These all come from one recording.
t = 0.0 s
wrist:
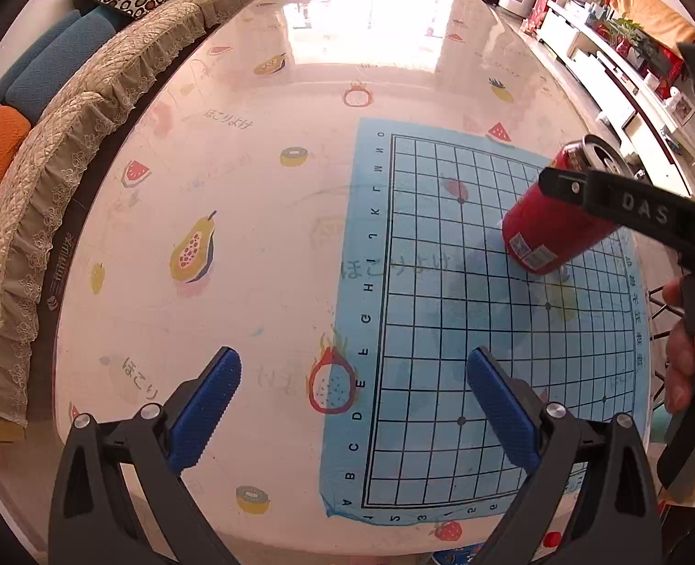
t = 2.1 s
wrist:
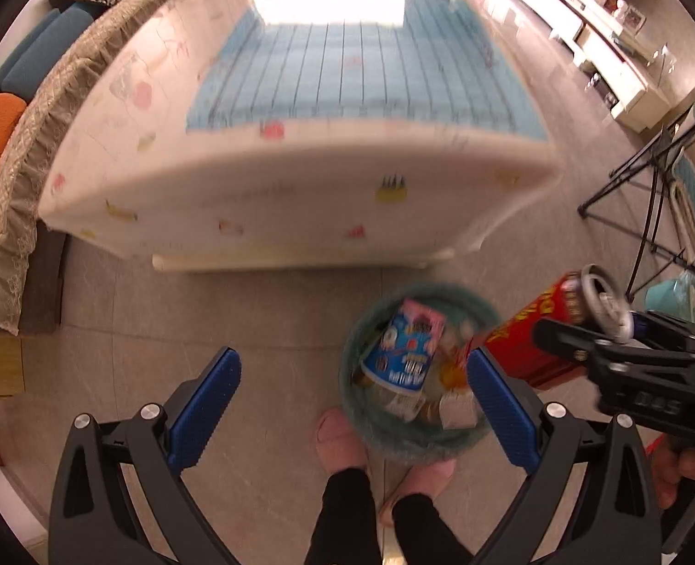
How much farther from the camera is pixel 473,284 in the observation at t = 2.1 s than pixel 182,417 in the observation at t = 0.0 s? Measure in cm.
56.6
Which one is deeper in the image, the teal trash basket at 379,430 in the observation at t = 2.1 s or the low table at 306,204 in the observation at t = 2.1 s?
teal trash basket
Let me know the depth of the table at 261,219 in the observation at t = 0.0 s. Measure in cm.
22.0
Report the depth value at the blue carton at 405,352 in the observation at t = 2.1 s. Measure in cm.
34.8
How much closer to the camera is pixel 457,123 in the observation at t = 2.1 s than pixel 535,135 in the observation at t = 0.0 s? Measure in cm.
5.5
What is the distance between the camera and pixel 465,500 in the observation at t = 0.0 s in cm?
15.2
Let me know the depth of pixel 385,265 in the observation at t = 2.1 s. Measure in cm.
64.6
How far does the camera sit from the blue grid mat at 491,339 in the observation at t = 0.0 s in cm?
19.0
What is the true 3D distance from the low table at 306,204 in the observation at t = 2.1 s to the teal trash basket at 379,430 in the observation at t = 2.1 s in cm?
31.0
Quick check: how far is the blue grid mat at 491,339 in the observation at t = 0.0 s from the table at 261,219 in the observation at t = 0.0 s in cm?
20.3
